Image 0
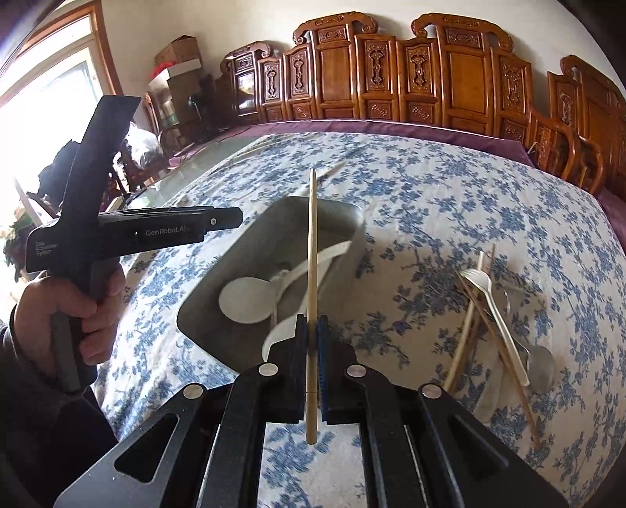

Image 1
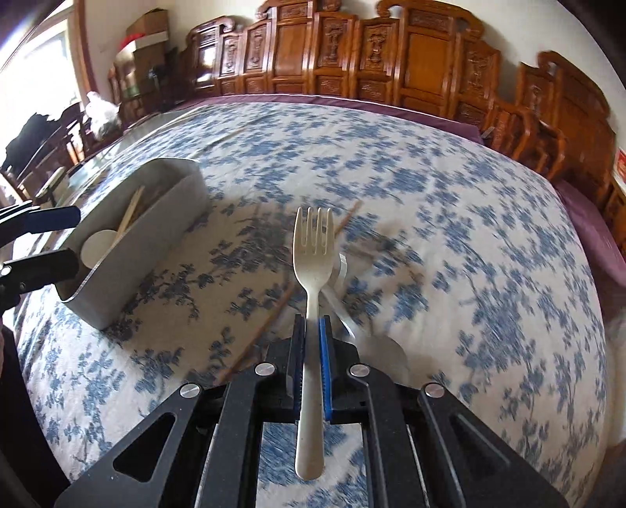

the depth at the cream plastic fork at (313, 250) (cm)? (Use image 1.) 15.0cm
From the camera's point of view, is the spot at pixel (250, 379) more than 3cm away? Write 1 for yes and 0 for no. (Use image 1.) 1
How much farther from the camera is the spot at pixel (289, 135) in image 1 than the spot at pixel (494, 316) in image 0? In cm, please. 20.1cm
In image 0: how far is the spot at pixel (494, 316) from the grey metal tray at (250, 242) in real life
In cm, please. 27.4cm
